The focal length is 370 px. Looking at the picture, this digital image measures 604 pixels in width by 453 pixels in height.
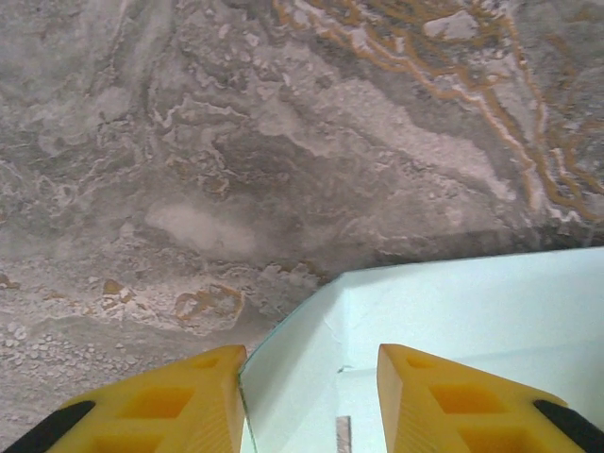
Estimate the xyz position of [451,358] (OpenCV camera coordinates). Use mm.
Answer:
(51, 46, 130)

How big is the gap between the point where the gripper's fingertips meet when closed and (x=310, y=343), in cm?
3.3

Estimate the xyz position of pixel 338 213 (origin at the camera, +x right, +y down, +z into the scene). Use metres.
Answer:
(0.010, -0.004, 0.118)

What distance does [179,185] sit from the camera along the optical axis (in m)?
0.111

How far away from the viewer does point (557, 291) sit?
0.128m

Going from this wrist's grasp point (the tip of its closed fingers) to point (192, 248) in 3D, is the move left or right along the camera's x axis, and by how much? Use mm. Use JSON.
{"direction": "left", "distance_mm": 37}

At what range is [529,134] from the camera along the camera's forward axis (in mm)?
120

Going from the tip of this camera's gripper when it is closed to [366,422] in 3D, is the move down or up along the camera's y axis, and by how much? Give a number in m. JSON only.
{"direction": "down", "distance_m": 0.035}

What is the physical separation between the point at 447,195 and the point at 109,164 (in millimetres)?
105

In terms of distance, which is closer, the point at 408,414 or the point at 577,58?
the point at 408,414

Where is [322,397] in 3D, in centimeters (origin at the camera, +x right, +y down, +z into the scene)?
(0.6, 6.1, 13.1)

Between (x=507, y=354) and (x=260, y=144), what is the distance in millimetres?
114

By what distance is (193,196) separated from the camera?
0.112m

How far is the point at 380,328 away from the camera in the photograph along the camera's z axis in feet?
0.413

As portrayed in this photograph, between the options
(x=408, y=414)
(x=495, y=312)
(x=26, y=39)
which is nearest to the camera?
(x=408, y=414)

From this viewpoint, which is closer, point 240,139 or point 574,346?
point 240,139

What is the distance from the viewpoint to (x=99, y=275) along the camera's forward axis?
0.372 ft

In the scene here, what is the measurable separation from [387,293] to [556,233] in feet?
0.208

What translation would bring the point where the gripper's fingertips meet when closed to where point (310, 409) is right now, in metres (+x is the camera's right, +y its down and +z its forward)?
(0.000, 0.030, 0.038)

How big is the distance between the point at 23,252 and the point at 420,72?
0.432 ft

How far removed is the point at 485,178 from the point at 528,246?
0.030 m

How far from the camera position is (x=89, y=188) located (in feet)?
0.355

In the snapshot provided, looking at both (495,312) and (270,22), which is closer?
(270,22)

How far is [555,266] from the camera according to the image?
126 millimetres

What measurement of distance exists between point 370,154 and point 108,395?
9.1 cm

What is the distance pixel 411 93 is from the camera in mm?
113

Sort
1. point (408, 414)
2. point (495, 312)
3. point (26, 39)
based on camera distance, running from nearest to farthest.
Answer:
1. point (408, 414)
2. point (26, 39)
3. point (495, 312)
